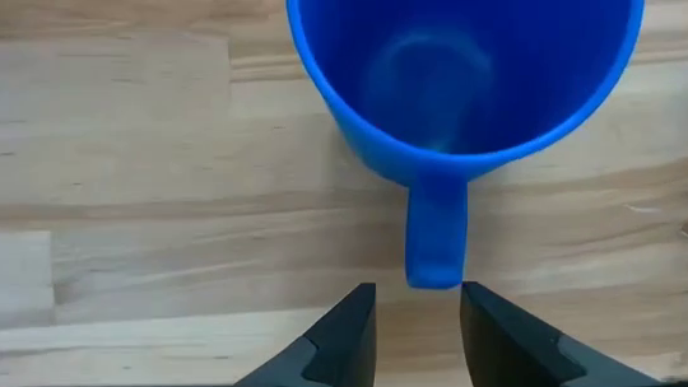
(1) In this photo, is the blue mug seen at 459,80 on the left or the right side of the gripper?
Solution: Right
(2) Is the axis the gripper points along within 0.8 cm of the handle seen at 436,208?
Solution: No
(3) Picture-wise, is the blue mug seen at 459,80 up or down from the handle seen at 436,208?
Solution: Up
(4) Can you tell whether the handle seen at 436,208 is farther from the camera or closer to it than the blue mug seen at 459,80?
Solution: Closer
